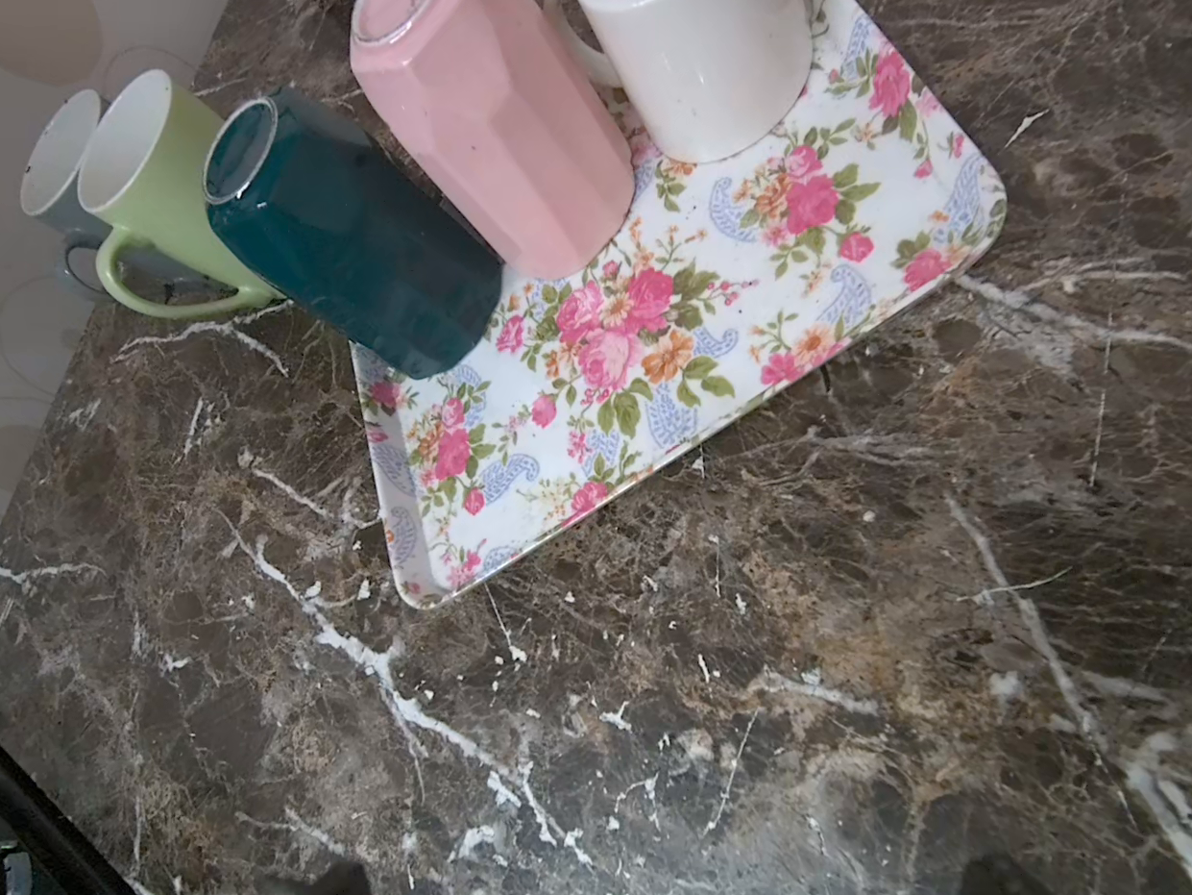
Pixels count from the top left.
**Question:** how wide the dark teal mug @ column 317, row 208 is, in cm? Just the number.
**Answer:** 7.0

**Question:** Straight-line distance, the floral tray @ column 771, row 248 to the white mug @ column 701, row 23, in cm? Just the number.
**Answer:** 8.1

